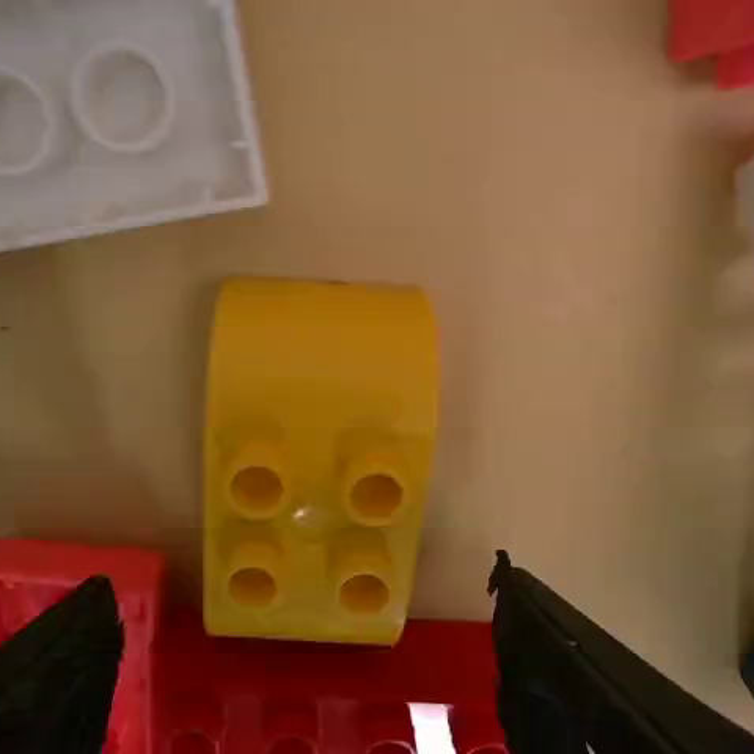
how much to move the arm left or right and up or down so it lines up with the red brick at (277, 677)
In metres, please. Leave out the unit. Use signs: + is left and up.
=> 0.005, -0.020
the 3d offset from hand to the yellow curved block at (322, 369) in hand frame
In metres, please. Leave out the unit. Positive means left and up and forward.
=> -0.002, 0.036, 0.008
